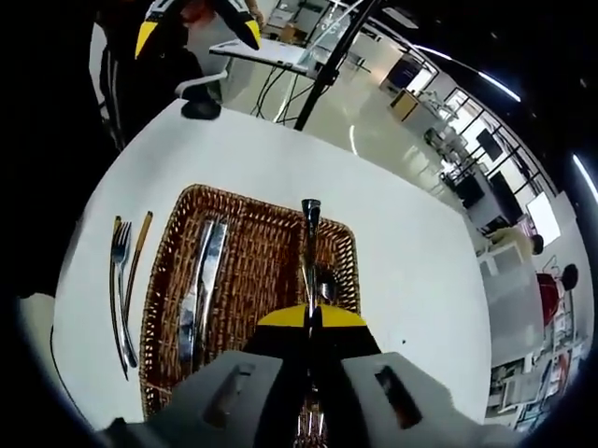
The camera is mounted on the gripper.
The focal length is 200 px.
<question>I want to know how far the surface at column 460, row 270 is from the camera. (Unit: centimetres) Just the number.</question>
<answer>48</answer>
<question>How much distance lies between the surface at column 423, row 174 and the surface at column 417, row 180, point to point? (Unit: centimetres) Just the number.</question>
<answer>45</answer>
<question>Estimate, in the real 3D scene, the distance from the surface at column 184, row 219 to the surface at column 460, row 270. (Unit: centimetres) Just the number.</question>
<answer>72</answer>
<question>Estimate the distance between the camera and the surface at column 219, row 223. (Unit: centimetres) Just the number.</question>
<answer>26</answer>
